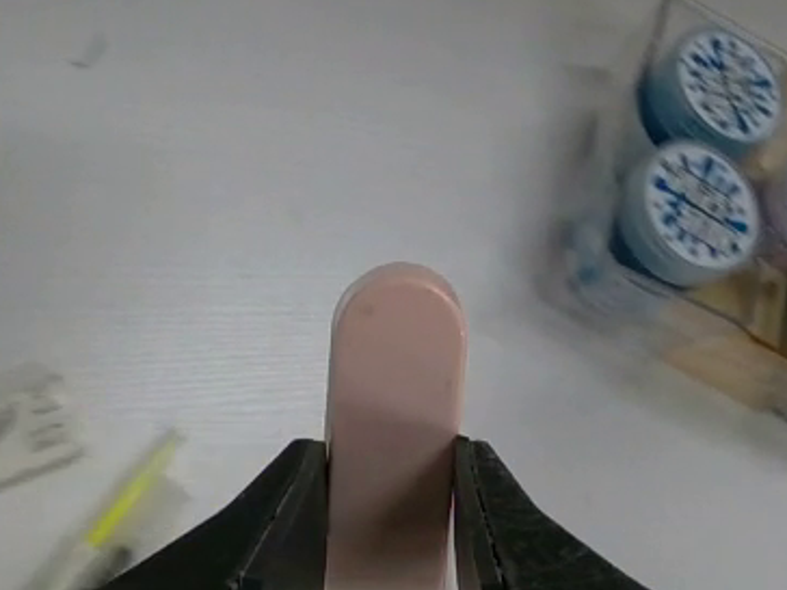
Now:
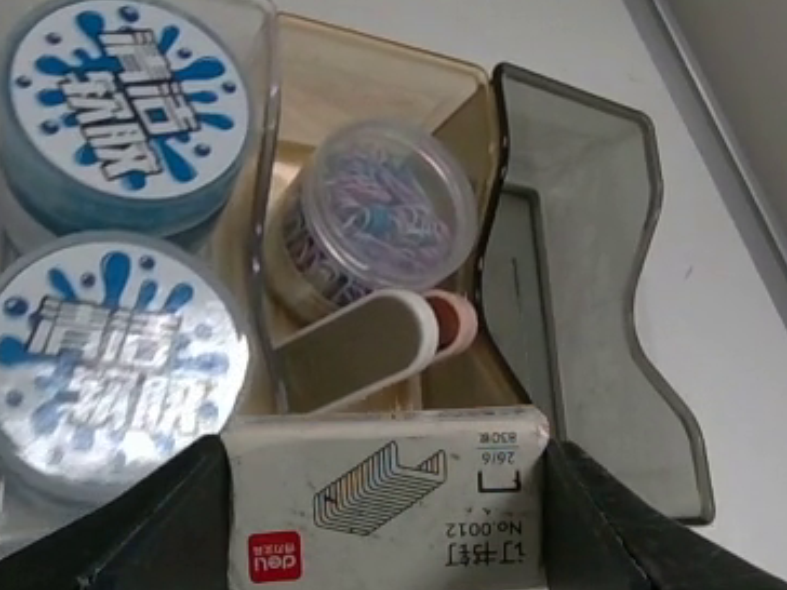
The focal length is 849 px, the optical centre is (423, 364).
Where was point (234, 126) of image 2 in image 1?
[772, 117]
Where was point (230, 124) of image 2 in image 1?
[771, 115]
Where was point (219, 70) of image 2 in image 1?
[768, 85]
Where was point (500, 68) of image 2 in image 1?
out of view
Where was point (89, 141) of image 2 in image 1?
[707, 99]
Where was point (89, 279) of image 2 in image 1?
[696, 164]
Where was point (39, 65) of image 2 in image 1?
[692, 56]
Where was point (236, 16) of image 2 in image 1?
[774, 63]
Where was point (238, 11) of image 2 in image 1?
[776, 61]
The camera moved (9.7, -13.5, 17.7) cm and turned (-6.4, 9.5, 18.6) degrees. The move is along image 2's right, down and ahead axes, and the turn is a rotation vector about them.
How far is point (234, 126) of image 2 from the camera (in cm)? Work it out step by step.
In image 1: (772, 117)
Lens distortion: small
Without the rotation = (772, 117) rotated by (6.4, -9.5, -18.6) degrees = (521, -52)
Shift in x = 521 - 234 = 287 px
Pixels from centre = 521 - 423 = 98 px
Depth = (focal length × move right - pixels from centre × move ahead) / shift = (849 × 9.7 - 98 × 17.7) / 287 = (8235.3 - 1734.6) / 287 = 6500.7 / 287 = 22.7 cm
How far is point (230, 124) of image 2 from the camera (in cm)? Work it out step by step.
In image 1: (771, 115)
Lens distortion: small
Without the rotation = (771, 115) rotated by (6.4, -9.5, -18.6) degrees = (519, -54)
Shift in x = 519 - 230 = 289 px
Pixels from centre = 519 - 423 = 96 px
Depth = (focal length × move right - pixels from centre × move ahead) / shift = (849 × 9.7 - 96 × 17.7) / 289 = (8235.3 - 1699.2) / 289 = 6536.1 / 289 = 22.6 cm
